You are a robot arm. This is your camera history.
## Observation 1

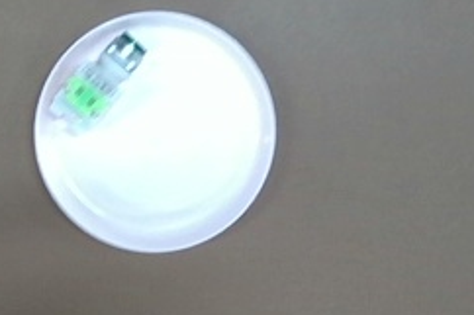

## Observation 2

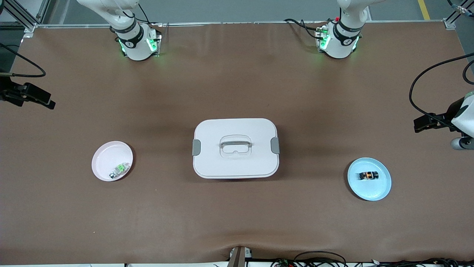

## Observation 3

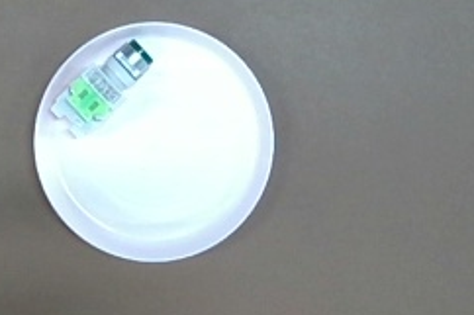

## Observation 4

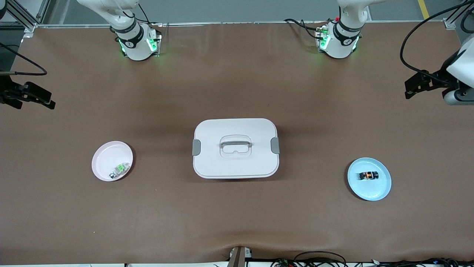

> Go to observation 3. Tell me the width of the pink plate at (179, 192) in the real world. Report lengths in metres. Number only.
0.186
